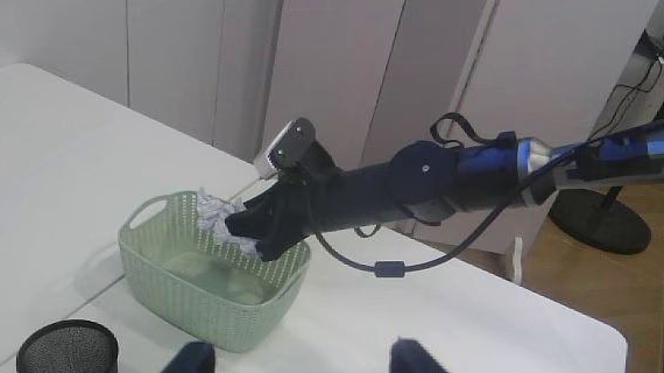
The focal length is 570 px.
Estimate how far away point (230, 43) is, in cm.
175.5
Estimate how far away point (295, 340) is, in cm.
69.2
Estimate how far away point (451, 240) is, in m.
2.00
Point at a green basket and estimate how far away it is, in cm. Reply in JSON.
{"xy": [223, 305], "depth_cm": 60.3}
